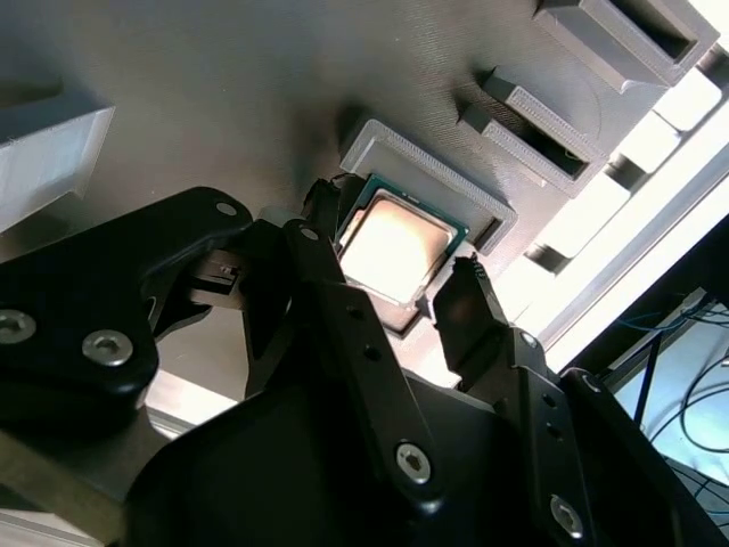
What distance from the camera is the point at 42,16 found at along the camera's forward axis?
0.412 ft

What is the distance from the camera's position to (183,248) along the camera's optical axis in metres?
0.089

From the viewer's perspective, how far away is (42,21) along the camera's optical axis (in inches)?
4.97

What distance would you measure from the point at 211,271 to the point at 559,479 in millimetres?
82

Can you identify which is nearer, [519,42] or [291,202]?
[519,42]

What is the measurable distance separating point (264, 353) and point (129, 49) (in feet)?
0.324

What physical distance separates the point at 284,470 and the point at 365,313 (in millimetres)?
34

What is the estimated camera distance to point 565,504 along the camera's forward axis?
0.231ft

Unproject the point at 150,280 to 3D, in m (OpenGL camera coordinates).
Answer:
(-0.039, -0.002, -0.082)

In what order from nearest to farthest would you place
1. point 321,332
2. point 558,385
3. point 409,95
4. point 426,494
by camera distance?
1. point 426,494
2. point 321,332
3. point 558,385
4. point 409,95

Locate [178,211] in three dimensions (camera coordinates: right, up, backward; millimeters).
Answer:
(-41, 13, -98)

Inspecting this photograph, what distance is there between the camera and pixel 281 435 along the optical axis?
67 mm

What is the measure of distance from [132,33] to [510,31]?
109mm

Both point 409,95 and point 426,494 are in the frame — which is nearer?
point 426,494

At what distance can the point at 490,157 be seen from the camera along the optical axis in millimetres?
147

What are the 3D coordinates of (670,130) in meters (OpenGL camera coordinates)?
(0.104, 0.047, -0.151)

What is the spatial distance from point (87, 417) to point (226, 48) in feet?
0.360

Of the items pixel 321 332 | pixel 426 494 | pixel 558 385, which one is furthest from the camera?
pixel 558 385

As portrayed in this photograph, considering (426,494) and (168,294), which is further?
(168,294)

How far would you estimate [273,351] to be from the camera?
9.8cm

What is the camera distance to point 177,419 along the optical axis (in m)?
0.214

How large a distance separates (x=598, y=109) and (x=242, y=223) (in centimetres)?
11.5

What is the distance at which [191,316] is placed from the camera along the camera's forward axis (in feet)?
0.360
